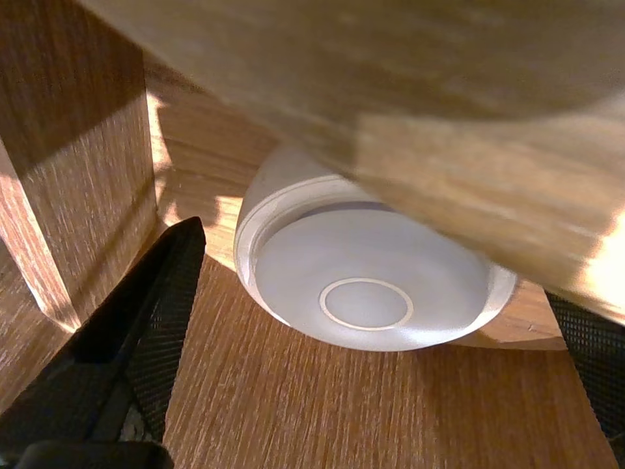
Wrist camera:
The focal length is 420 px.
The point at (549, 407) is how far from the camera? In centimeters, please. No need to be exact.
Roughly 21 cm.
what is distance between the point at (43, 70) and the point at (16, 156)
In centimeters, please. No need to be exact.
roughly 2 cm
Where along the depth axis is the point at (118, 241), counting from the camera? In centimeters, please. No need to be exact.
Depth: 16 cm.
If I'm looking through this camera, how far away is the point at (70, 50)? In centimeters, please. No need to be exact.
10 cm, roughly.
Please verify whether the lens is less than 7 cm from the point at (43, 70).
No
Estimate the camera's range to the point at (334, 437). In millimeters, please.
Roughly 195 mm.
